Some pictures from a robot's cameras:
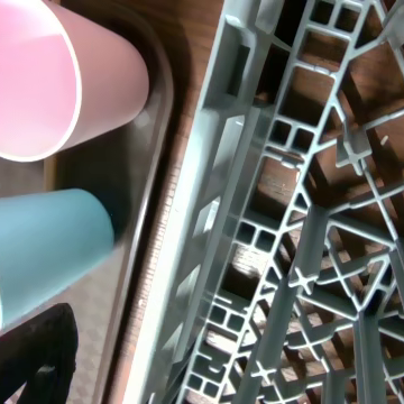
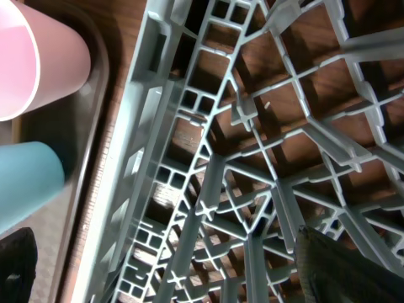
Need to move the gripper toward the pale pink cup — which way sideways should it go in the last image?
left
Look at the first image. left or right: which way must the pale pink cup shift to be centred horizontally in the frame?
right
